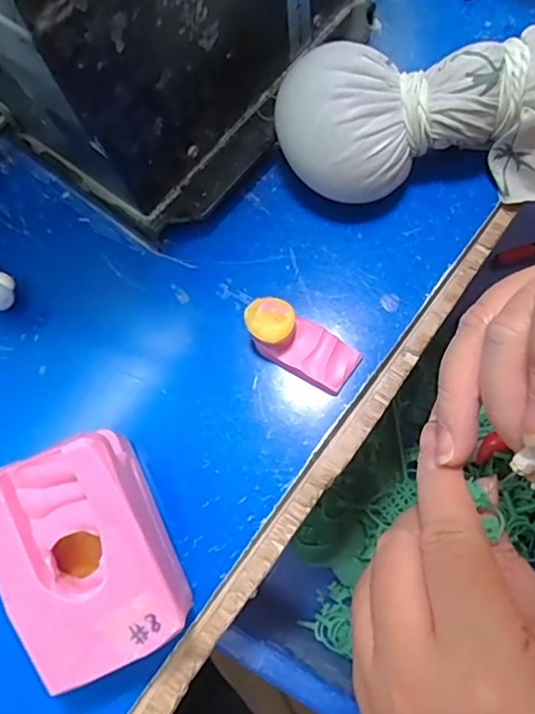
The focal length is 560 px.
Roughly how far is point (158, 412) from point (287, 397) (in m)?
0.052

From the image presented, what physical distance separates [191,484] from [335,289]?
99mm

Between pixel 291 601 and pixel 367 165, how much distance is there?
254mm

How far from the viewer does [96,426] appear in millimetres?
231

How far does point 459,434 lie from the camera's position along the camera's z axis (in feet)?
0.565

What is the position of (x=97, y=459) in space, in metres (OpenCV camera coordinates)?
(-0.051, 0.031, 0.176)

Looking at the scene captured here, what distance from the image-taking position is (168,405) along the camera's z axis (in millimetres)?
231

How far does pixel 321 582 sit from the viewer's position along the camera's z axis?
341mm

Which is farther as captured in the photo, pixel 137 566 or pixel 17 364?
pixel 17 364

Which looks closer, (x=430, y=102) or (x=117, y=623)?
(x=117, y=623)

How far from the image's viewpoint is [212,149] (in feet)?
0.798

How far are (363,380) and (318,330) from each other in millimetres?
27

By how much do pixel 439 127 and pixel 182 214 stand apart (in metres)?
0.110

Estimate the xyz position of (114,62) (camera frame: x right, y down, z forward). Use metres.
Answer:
(-0.044, -0.087, 0.168)

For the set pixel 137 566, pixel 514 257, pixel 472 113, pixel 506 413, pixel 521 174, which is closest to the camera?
pixel 506 413

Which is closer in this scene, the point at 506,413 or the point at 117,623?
the point at 506,413

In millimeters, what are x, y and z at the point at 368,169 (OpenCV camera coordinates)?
(41, -74, 217)

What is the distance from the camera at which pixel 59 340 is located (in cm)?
24.4

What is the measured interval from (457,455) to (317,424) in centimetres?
6.4

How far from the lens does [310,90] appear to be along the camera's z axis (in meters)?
0.208

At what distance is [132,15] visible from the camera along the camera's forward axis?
0.163 m

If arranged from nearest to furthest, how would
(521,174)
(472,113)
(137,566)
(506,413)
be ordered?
(506,413), (137,566), (472,113), (521,174)

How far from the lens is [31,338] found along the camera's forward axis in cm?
24.6
